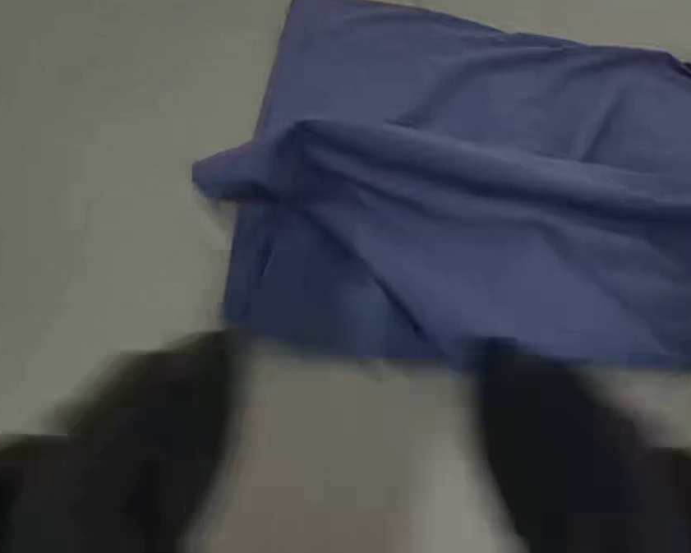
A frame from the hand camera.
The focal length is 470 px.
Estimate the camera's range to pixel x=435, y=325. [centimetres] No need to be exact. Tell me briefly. It's 20 cm away.
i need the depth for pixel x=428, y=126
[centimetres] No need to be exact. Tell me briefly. Estimated at 27 cm.
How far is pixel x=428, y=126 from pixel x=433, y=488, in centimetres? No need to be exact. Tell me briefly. Looks like 20 cm.
